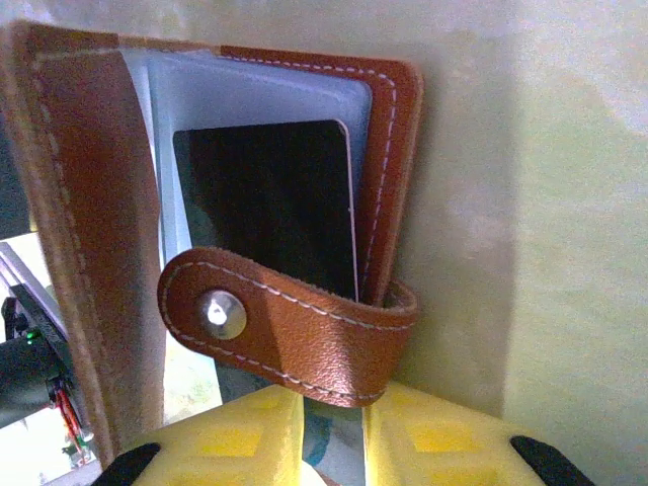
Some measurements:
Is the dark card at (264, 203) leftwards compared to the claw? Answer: yes
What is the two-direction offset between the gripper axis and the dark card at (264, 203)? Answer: left 1.5 cm, up 4.5 cm
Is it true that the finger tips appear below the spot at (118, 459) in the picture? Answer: no
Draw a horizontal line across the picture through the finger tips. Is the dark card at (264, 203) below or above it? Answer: above
